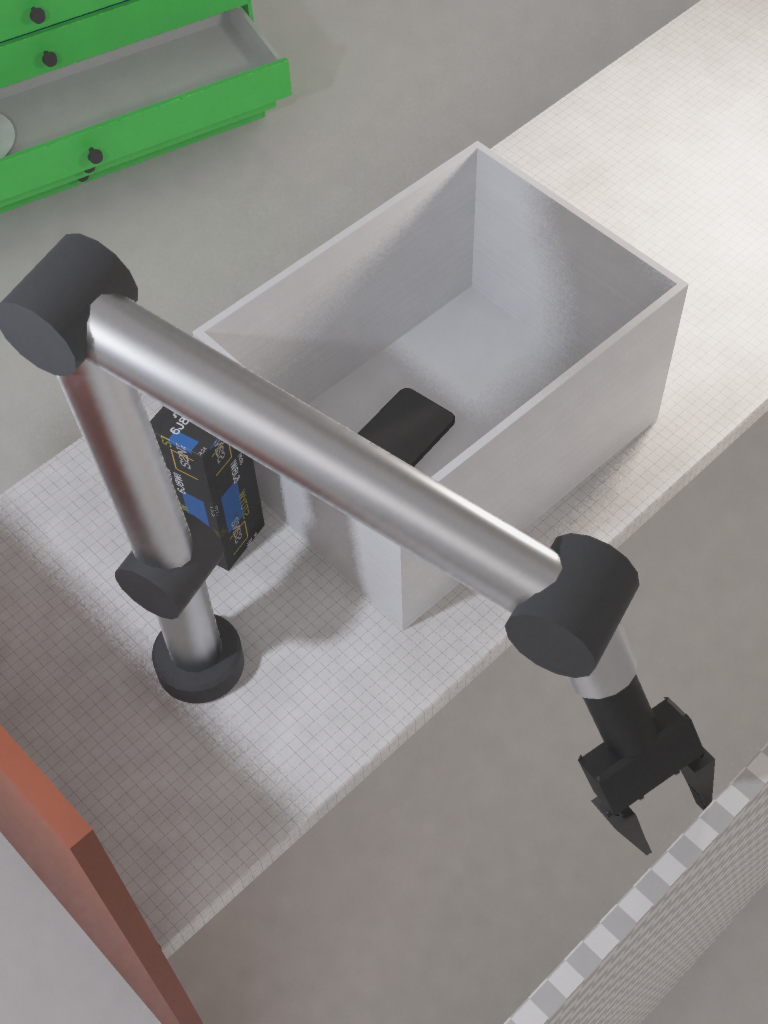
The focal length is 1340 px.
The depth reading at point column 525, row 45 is 2.92m.
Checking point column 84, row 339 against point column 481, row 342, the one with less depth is point column 84, row 339.
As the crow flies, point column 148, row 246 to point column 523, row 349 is 1.23m.
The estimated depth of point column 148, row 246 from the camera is 2.60m.
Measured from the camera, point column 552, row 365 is 1.58m away.
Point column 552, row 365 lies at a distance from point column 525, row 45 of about 1.59m.
